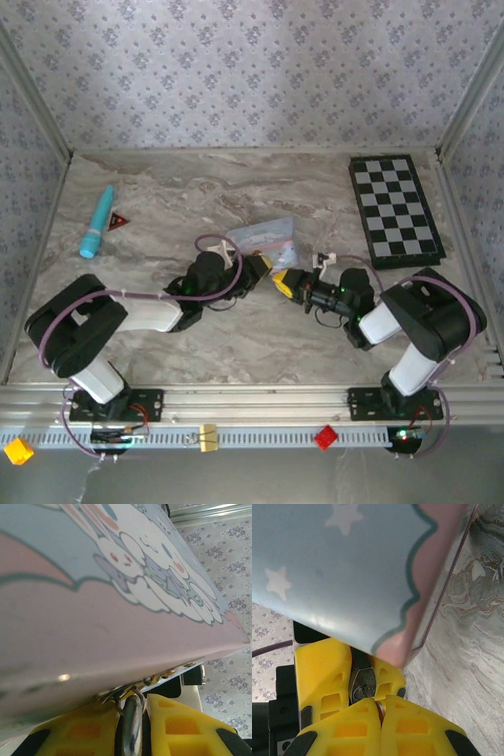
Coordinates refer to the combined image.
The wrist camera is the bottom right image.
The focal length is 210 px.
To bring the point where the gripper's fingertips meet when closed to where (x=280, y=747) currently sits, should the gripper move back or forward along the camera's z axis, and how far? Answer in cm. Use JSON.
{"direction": "forward", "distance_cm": 4.7}

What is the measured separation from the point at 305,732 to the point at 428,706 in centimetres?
42.1

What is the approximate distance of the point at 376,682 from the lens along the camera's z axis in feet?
0.344

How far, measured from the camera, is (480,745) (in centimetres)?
22.7

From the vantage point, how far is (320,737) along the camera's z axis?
60mm

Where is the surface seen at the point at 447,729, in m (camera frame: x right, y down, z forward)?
(0.022, 0.031, 0.063)

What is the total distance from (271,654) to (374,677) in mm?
745

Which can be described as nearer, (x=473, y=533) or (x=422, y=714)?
(x=422, y=714)

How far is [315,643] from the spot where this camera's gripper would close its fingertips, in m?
0.047

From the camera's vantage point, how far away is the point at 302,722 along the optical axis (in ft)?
0.337

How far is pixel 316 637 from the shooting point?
18.1cm

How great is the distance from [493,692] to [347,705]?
0.489 ft

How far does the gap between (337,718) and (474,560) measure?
0.184 meters

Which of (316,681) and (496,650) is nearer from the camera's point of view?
(316,681)

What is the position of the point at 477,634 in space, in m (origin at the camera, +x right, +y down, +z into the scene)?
(0.099, 0.004, 0.201)

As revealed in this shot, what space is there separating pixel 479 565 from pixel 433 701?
28.7 cm

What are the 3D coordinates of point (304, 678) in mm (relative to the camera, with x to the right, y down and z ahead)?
(-37, 24, 102)

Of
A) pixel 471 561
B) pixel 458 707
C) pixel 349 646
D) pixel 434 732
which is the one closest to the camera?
pixel 434 732

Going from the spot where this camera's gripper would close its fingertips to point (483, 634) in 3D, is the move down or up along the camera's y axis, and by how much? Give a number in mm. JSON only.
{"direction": "up", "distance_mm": 32}

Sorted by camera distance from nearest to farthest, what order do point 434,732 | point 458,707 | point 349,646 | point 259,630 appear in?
point 434,732 < point 349,646 < point 458,707 < point 259,630

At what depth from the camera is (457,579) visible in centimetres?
22.8

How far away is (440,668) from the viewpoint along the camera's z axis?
1.075ft

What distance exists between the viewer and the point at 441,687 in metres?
0.335

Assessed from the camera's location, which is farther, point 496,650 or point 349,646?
point 496,650

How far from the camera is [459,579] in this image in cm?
22.3

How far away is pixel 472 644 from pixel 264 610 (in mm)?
739

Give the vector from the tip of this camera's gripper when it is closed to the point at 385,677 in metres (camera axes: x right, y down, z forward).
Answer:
(0.002, -0.011, 0.015)
